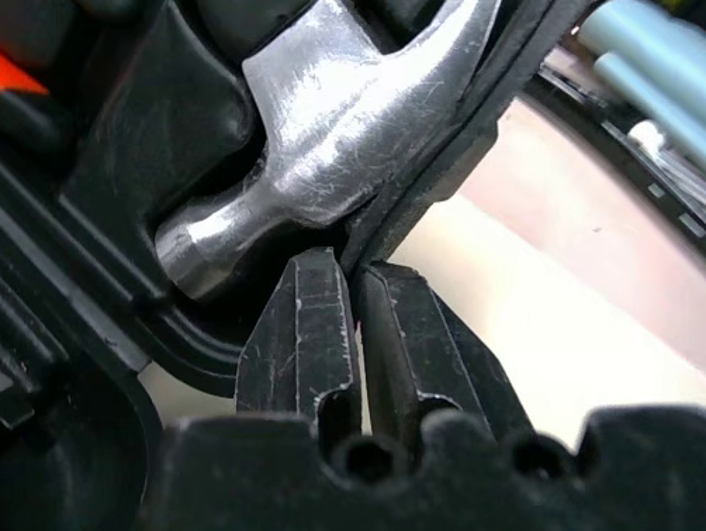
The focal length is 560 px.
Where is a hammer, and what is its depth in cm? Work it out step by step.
Pixel: (348, 110)
Opposite edges: (284, 30), (401, 161)
Size in the image = √((401 − 284)² + (161 − 30)²) = 176 px
Physical size ≈ 3.4 cm
Distance from the camera = focal length × physical size ÷ size in the image = 560 × 3.4 ÷ 176 = 10.8 cm
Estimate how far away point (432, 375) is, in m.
0.070
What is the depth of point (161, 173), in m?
0.123
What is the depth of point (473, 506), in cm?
5.3
